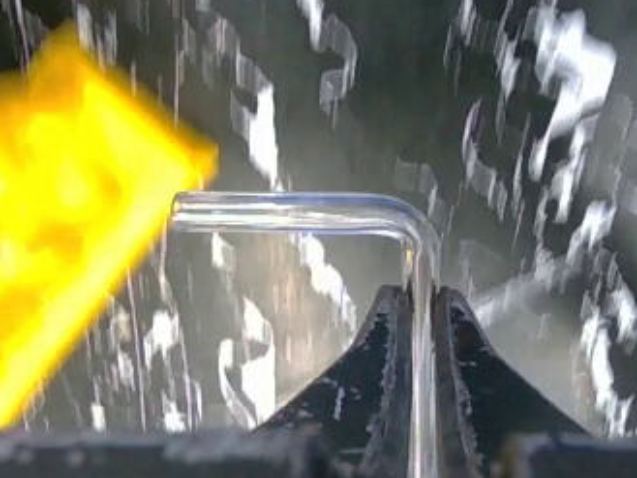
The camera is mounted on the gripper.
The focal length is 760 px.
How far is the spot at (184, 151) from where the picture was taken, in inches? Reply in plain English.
The distance from the camera to the spot at (184, 151) is 12.2 inches.
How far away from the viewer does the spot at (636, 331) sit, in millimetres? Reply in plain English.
In camera coordinates, the spot at (636, 331) has a depth of 294 millimetres.
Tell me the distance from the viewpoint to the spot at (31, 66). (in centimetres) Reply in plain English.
Seen from the camera, the spot at (31, 66) lies at a depth of 32.9 centimetres.
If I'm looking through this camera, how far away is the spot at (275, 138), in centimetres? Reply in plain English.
From the lens, the spot at (275, 138) is about 31.1 centimetres away.
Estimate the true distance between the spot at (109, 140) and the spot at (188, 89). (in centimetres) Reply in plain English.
The estimated distance from the spot at (188, 89) to the spot at (109, 140) is 3.7 centimetres.
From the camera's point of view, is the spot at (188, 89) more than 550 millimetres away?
Nope
